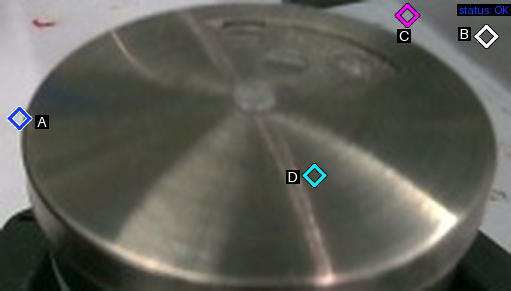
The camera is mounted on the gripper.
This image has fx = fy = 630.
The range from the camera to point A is 0.233 m.
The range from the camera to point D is 0.061 m.
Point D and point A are 0.197 m apart.
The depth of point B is 0.293 m.
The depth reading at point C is 0.306 m.
